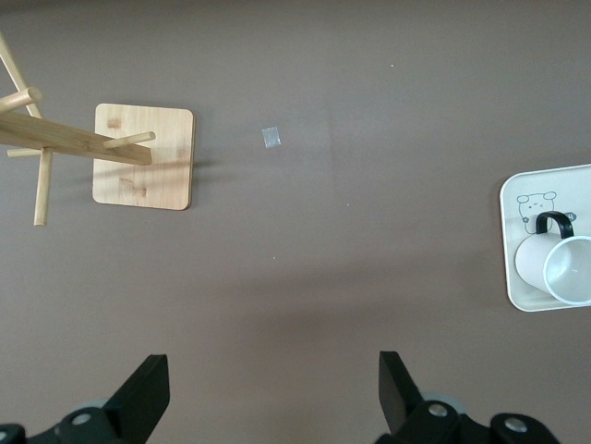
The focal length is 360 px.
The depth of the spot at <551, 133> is 54.3 centimetres.
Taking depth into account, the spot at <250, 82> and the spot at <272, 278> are 31.5 centimetres apart.
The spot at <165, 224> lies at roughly 58.9 centimetres from the camera.
